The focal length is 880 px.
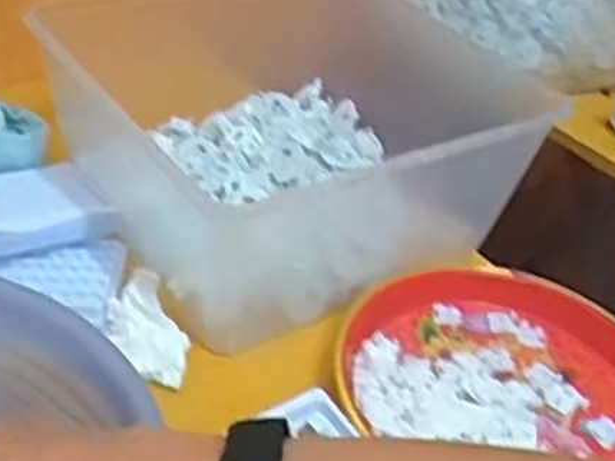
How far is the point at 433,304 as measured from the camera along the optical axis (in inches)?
25.44

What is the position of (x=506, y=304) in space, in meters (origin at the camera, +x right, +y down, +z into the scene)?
(0.146, 0.054, 0.650)

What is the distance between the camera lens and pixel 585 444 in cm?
56.9

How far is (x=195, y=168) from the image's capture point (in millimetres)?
678

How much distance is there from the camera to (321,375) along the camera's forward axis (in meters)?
0.58

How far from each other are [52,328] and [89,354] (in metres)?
0.03

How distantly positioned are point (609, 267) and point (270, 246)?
3.136ft

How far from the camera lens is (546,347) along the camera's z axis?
631 mm

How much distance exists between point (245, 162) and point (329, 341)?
0.584 feet

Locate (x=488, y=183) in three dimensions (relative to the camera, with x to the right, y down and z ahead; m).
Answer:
(0.135, -0.035, 0.666)

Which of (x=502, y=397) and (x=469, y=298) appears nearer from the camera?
(x=502, y=397)

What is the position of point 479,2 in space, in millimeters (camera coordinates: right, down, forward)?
(189, -251, 973)

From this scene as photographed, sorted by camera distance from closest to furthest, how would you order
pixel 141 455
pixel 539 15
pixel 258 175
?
pixel 141 455 < pixel 258 175 < pixel 539 15

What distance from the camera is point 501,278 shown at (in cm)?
65.5

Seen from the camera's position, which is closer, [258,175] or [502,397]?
[502,397]

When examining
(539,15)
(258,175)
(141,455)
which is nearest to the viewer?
(141,455)

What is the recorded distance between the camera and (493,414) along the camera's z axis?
563 millimetres

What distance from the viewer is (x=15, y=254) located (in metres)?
0.61

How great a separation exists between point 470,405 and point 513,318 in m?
0.11

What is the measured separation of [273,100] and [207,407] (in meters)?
0.32

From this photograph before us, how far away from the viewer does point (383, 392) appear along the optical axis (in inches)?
22.06

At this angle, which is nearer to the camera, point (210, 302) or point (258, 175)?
point (210, 302)

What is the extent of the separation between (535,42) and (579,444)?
530 millimetres
